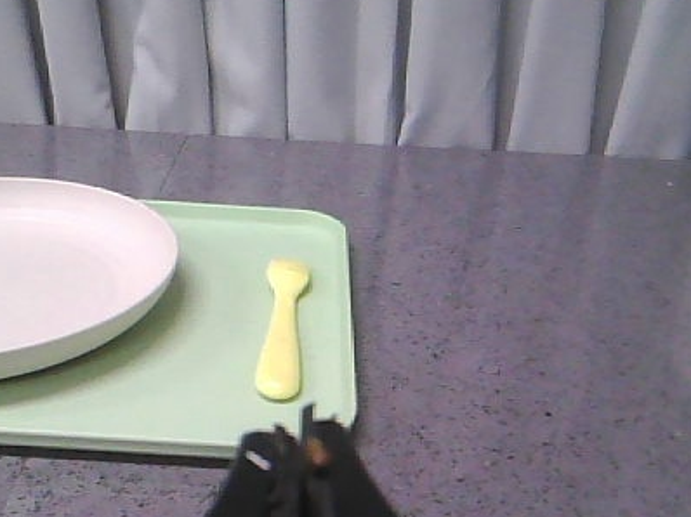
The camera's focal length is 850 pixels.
- measured depth of the spot at pixel x=653, y=333: 50.2 cm
- camera depth of the spot at pixel x=139, y=113: 78.0 cm
- closer: the spot at pixel x=84, y=443 or the spot at pixel x=33, y=103: the spot at pixel x=84, y=443
- camera-to-spot at pixel x=80, y=56 distance: 76.0 cm
- depth to the spot at pixel x=580, y=368: 46.2 cm
